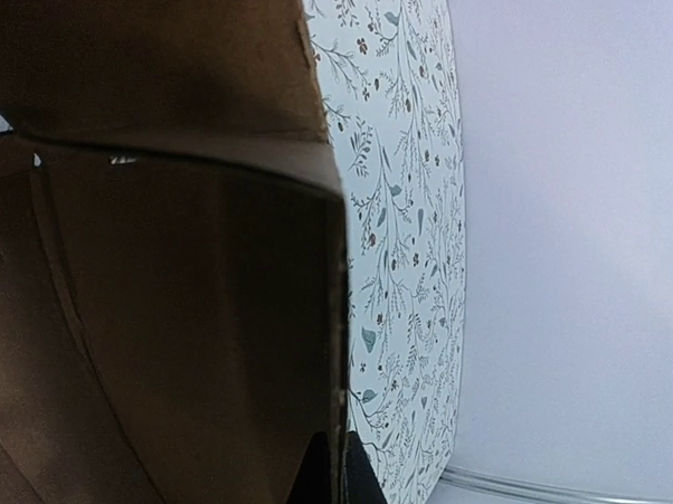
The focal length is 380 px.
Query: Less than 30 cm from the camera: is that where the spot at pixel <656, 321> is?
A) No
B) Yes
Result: A)
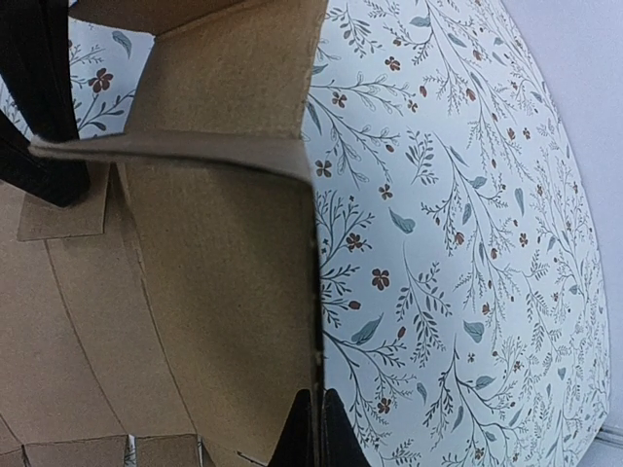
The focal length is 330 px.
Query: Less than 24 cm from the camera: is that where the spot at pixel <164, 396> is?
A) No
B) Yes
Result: B)
